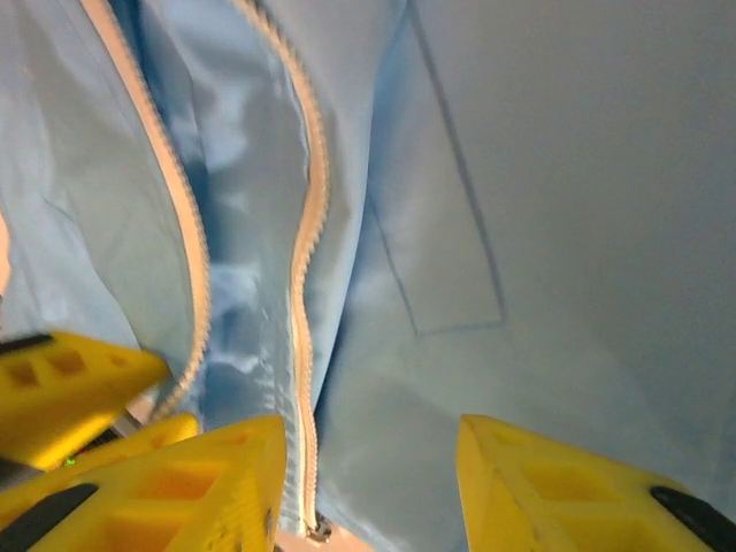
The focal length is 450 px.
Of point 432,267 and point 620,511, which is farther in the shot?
point 432,267

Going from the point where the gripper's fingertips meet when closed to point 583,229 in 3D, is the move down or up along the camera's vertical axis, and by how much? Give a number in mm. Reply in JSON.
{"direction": "up", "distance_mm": 44}

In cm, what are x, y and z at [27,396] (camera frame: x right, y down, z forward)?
(-10.4, 3.7, 13.8)

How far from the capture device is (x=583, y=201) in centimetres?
9.7

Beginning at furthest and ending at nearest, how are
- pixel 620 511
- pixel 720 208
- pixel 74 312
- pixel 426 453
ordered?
1. pixel 74 312
2. pixel 426 453
3. pixel 720 208
4. pixel 620 511

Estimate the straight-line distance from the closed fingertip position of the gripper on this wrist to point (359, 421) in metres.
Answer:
0.071

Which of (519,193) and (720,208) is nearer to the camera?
(720,208)

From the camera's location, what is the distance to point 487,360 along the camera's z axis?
12.5cm

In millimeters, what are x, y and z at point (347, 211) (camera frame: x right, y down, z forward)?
(-5, -19, 134)

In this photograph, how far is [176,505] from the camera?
6.0 centimetres

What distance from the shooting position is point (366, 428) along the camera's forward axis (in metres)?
0.161

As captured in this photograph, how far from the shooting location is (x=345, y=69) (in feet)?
0.386

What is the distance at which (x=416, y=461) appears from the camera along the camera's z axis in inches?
5.93

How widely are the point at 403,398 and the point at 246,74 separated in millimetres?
114

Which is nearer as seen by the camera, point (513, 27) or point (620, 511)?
point (620, 511)

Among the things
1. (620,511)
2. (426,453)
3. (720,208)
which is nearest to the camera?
(620,511)

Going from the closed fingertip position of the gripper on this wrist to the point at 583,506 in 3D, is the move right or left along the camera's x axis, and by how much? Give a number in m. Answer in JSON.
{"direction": "right", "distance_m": 0.028}

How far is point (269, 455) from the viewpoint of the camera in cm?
8.1

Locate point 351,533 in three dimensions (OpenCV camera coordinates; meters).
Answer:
(-0.006, 0.110, 0.192)

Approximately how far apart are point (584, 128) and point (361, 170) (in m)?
0.058

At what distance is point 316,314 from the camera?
6.20 inches

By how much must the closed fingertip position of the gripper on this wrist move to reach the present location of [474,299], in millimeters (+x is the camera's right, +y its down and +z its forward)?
(28, -27, 28)

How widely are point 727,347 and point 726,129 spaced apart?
1.69 inches

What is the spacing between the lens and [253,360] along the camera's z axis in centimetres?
18.4

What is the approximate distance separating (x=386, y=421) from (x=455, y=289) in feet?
0.191

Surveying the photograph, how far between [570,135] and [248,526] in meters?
0.095

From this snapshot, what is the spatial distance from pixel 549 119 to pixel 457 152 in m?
0.023
